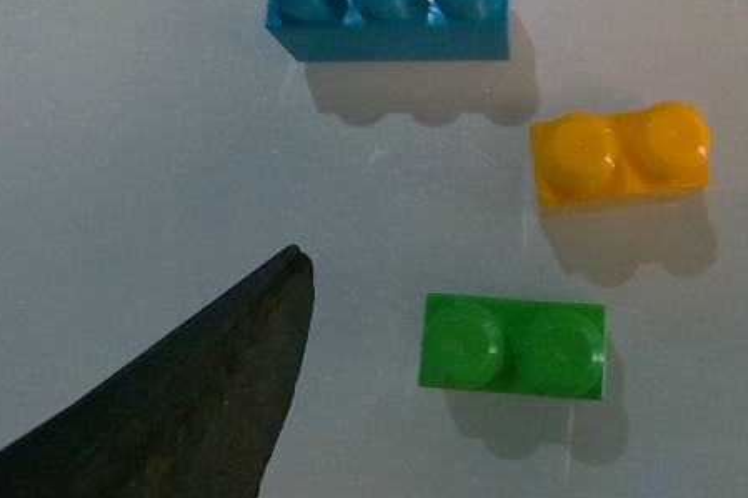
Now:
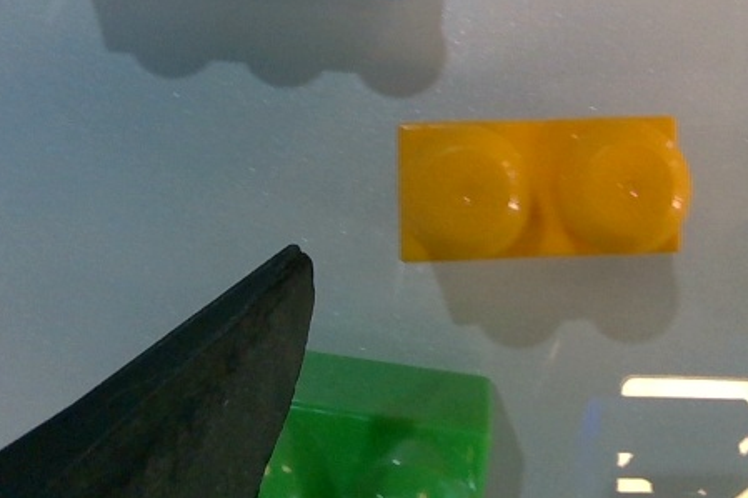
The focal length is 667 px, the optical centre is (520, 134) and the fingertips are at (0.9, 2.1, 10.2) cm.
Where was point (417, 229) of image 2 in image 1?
[551, 179]
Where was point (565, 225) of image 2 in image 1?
[637, 173]
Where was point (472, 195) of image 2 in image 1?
[586, 146]
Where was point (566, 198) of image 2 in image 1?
[638, 148]
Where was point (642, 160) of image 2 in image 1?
[679, 122]
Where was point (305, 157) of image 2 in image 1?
[453, 171]
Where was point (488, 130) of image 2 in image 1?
[586, 115]
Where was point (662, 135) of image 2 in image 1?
[690, 111]
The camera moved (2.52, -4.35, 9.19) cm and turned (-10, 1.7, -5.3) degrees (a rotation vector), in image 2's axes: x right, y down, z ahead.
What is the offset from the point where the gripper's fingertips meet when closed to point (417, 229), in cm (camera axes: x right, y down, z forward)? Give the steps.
Same point in image 1: (551, 179)
Lens distortion: small
Without the rotation = (551, 179) rotated by (10, -1.7, 5.3) degrees = (532, 64)
Parallax in y = 64 - 229 = -165 px
Pixels from centre = 64 - 134 = -70 px
Depth = (focal length · move down - pixels from centre · move ahead) / parallax = (667 · (-4.35) - (-70) · 9.19) / (-165) = (-2901.45 - (-643.3)) / (-165) = -2258.15 / (-165) = 13.7 cm
Right of the camera = (x - centre x) · depth / focal length = (417 - 520) · 13.7 / 667 = -2.1 cm
Down from the camera = (y - centre y) · depth / focal length = (229 - 134) · 13.7 / 667 = 2.0 cm
From the fingertips = (right, down, depth) - fingertips = (-2.1, 2.0, 13.7) - (0.9, 2.1, 10.2) = (-3.0, -0.1, 3.5) cm
Between the fingers? no
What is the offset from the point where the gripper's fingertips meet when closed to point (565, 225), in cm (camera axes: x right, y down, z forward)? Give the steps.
Same point in image 1: (637, 173)
Lens distortion: small
Without the rotation = (637, 173) rotated by (10, -1.7, 5.3) degrees = (618, 66)
Parallax in y = 66 - 225 = -159 px
Pixels from centre = 66 - 134 = -68 px
Depth = (focal length · move down - pixels from centre · move ahead) / parallax = (667 · (-4.35) - (-68) · 9.19) / (-159) = (-2901.45 - (-624.92)) / (-159) = -2276.53 / (-159) = 14.3 cm
Right of the camera = (x - centre x) · depth / focal length = (565 - 520) · 14.3 / 667 = 1.0 cm
Down from the camera = (y - centre y) · depth / focal length = (225 - 134) · 14.3 / 667 = 2.0 cm
From the fingertips = (right, down, depth) - fingertips = (1.0, 2.0, 14.3) - (0.9, 2.1, 10.2) = (0.1, -0.1, 4.1) cm
Between the fingers? no
